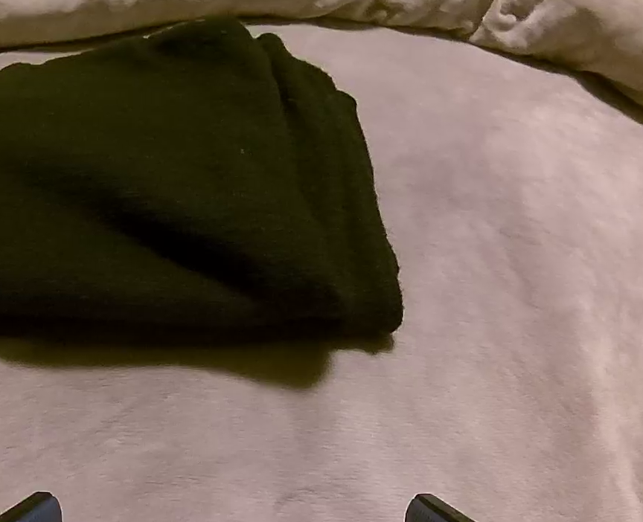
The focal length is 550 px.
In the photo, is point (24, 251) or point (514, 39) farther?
point (514, 39)

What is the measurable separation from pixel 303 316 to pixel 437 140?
256 millimetres

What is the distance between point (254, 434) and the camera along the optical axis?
24.2 cm

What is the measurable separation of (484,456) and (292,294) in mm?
122

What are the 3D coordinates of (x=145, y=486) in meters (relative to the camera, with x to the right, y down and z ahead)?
(-0.074, 0.096, 0.215)

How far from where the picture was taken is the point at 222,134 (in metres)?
0.31

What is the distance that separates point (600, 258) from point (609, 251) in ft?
0.06

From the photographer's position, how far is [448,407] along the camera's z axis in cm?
26.9

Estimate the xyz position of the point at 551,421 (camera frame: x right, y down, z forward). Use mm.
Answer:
(125, 79, 271)

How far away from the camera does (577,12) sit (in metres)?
0.56

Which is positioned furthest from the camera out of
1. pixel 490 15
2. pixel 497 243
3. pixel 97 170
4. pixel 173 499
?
pixel 490 15

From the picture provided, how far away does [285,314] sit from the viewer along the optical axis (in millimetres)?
255

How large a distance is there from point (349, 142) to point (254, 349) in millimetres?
152

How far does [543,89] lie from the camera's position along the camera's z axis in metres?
0.58

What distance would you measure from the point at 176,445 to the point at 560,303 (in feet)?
0.81

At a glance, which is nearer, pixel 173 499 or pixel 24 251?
pixel 173 499

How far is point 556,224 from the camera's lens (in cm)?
39.8

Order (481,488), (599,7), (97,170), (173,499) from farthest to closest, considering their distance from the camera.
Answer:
(599,7)
(97,170)
(481,488)
(173,499)

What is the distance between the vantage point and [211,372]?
262 mm

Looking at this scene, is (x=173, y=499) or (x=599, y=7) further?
(x=599, y=7)

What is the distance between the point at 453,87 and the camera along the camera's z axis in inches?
21.09

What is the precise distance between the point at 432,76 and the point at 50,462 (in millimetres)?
494

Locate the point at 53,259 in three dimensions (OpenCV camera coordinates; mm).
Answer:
(-126, -4, 242)
